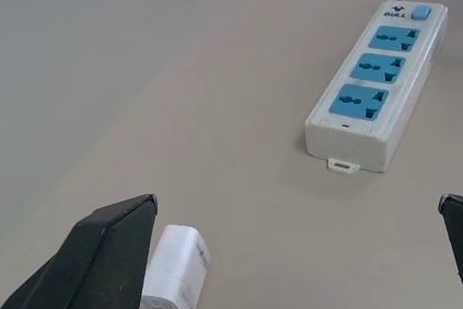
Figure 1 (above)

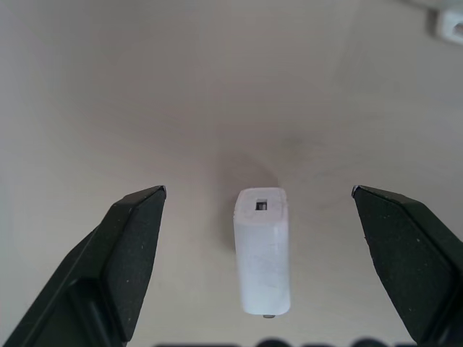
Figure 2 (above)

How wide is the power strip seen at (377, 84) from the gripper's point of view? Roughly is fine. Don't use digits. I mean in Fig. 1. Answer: Six centimetres
